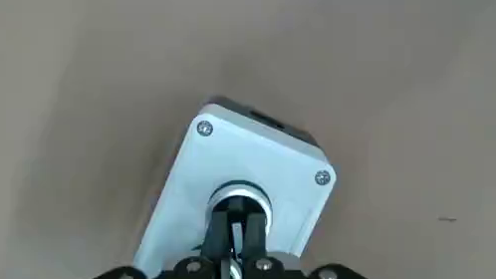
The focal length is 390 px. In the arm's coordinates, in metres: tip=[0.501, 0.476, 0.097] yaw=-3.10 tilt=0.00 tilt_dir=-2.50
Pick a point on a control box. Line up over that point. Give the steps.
Control box: at (281, 170)
Spot straight below the gripper: (248, 167)
Gap right in the image ≈ 0.018 m
Gap up in the image ≈ 0.018 m
Image right, in the arm's axes = (cos(yaw), sin(yaw)) = (cos(-3.10), sin(-3.10)) = (-0.999, -0.042)
Image up, in the arm's axes = (-sin(yaw), cos(yaw)) = (0.042, -0.999)
Move = gap right × image right + gap up × image up = 0.018 × (-0.999, -0.042) + 0.018 × (0.042, -0.999) = (-0.017, -0.019) m
Goal = tip + move = (0.501, 0.476) + (-0.017, -0.019) = (0.484, 0.457) m
Distance to move = √((-0.017)² + (-0.019)²) = 0.025 m
Already lined up (within 0.02 m)? 0.025 ≥ 0.02, so no
